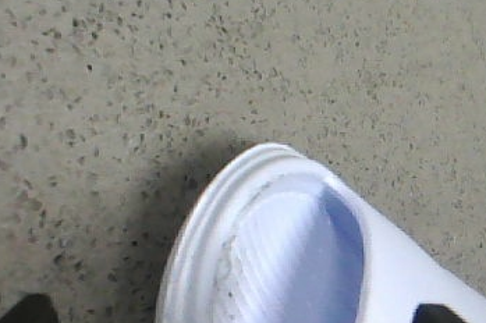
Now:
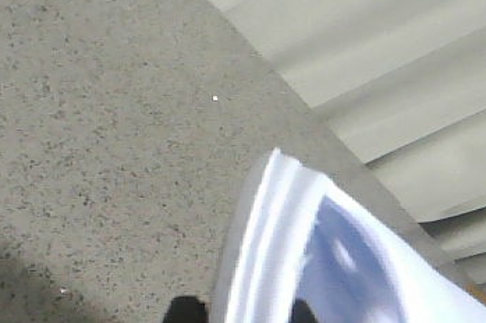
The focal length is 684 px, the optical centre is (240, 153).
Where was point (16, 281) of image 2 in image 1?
out of view
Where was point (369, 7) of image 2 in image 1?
out of view
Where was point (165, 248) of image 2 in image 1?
out of view
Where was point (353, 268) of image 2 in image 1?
moved
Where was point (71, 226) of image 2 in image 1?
out of view
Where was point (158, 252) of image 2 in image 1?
out of view
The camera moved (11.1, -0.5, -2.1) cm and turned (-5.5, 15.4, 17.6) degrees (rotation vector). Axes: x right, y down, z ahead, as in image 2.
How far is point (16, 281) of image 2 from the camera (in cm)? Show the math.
Match in image 1: out of view, so can't triangulate
Estimated depth ≈ 31.4 cm
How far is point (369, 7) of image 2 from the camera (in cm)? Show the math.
Match in image 1: out of view, so can't triangulate
Estimated depth ≈ 62.4 cm
